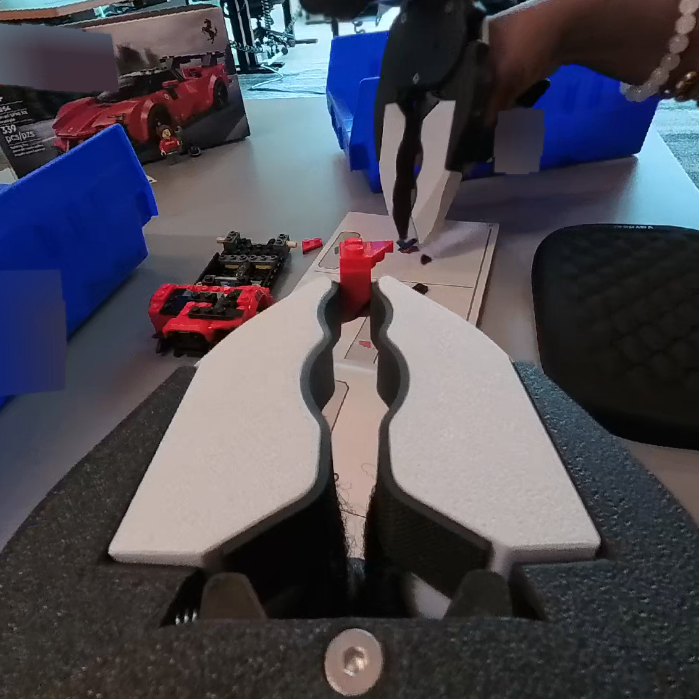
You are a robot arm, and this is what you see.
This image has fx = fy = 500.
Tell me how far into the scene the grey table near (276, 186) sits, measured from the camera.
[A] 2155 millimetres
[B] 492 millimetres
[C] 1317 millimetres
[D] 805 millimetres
B

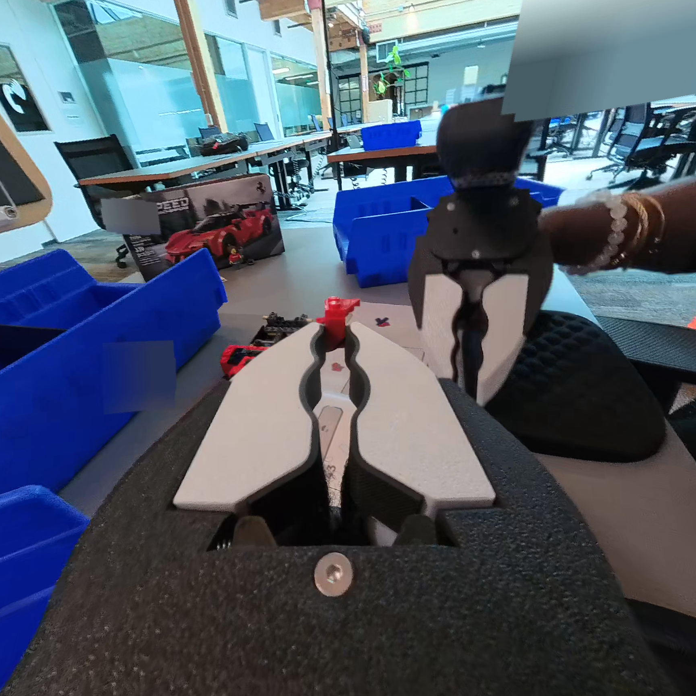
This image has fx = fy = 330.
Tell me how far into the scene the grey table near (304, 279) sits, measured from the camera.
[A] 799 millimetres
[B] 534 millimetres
B

